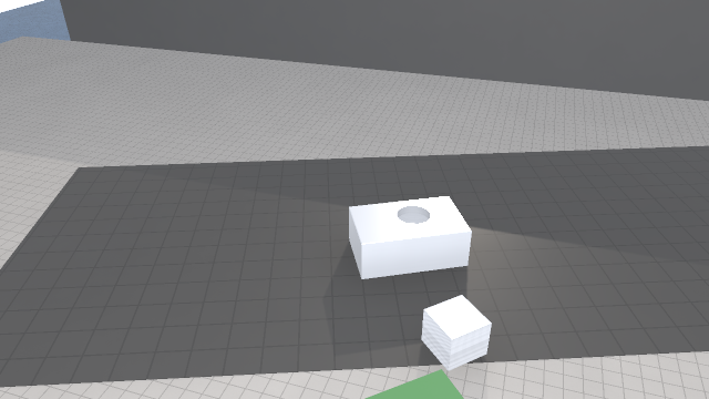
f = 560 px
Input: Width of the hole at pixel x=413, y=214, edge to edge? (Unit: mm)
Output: about 24mm
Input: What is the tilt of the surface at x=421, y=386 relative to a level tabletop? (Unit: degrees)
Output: about 0°
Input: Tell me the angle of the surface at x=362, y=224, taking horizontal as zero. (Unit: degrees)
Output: about 1°
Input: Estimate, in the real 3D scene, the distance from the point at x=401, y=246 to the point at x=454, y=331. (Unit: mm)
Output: about 87mm
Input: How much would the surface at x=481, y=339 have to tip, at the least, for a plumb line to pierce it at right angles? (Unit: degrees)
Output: about 90°
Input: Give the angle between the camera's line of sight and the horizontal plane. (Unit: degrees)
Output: about 31°
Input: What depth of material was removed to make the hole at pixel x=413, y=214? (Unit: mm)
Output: about 6mm
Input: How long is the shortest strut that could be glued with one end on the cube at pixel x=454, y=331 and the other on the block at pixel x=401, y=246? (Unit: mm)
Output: about 57mm
